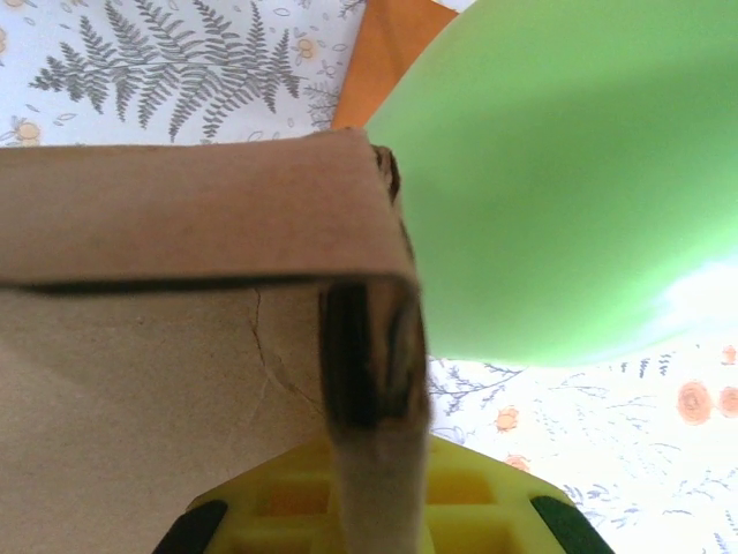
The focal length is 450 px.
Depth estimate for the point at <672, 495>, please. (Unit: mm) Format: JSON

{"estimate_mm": 359}

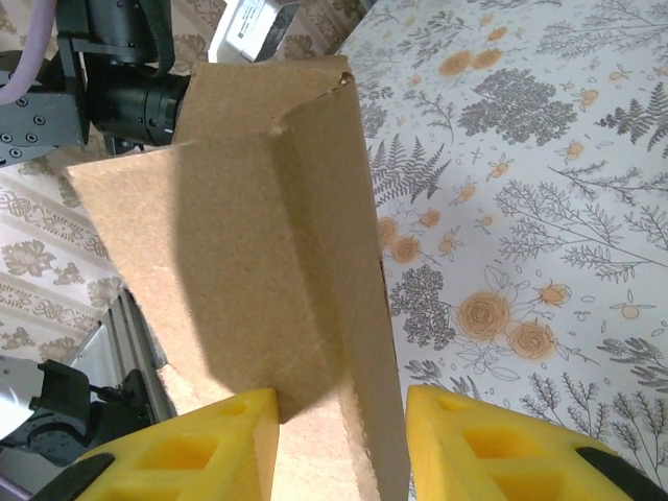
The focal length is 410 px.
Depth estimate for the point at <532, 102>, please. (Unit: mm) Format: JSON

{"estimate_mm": 396}

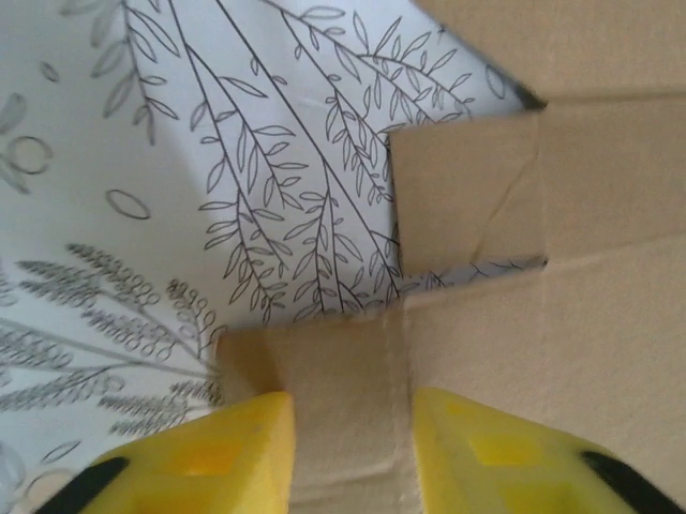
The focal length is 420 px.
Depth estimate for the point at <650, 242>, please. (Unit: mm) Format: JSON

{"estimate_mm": 140}

